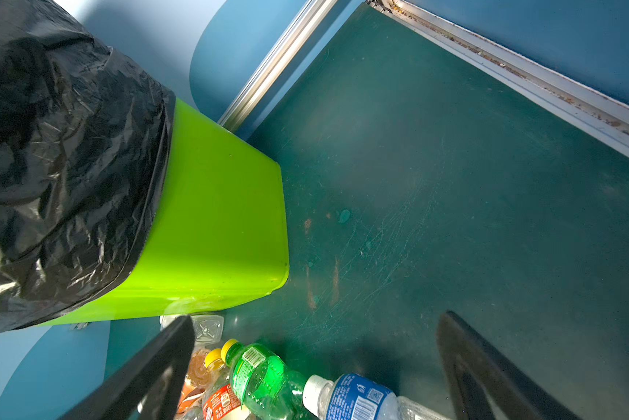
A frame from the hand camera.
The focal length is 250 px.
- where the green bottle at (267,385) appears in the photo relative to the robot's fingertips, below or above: Below
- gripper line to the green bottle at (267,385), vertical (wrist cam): 24.2 cm down
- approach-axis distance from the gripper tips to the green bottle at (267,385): 9.9 cm
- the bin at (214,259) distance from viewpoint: 30.3 cm
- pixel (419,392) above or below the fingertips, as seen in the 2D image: Below
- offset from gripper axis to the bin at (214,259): 11.3 cm left and 12.5 cm down
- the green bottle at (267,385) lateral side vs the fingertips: Left
